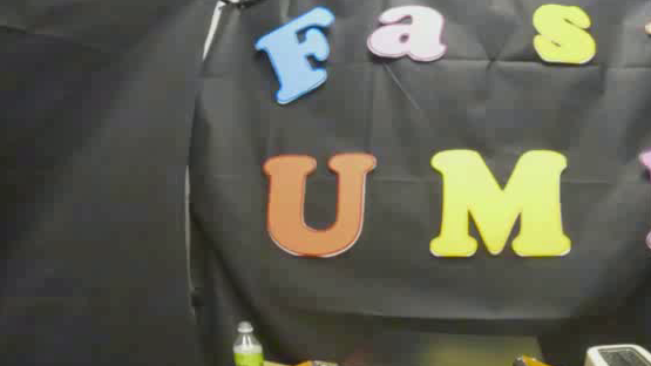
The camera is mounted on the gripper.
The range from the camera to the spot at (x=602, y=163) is 0.790 meters.
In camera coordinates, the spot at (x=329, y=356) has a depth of 0.900 meters.
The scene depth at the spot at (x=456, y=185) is 0.919 meters.
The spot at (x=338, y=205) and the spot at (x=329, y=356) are 0.452 meters apart.
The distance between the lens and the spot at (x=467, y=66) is 0.994 meters.
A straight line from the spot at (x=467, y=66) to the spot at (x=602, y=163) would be 0.485 meters long.
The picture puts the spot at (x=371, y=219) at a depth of 0.965 meters.
